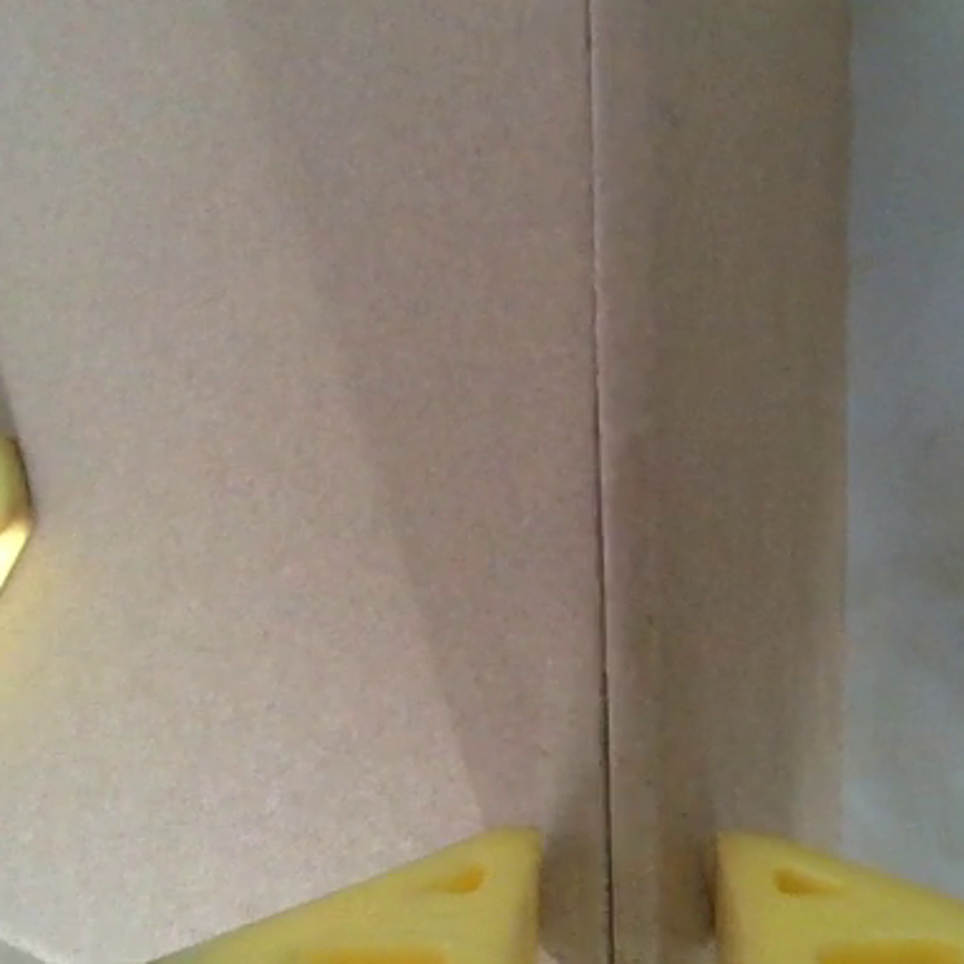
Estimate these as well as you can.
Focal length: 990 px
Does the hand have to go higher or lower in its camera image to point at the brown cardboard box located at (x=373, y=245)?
Up
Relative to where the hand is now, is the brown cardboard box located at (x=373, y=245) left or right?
Left
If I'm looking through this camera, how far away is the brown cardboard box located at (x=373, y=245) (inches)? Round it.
4 inches
